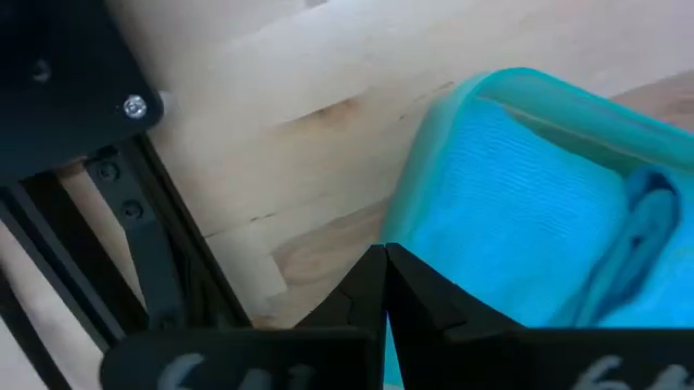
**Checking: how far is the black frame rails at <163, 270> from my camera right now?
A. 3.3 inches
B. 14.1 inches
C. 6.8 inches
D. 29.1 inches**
C

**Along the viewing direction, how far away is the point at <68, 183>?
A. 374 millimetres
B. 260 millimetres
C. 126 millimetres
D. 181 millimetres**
D

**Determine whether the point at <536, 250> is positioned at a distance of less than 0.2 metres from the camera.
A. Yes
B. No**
A

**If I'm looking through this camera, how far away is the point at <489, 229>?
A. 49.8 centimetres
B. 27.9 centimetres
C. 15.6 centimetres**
C

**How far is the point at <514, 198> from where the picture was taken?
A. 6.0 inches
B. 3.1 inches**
A

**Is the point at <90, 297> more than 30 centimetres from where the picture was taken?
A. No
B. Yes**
A

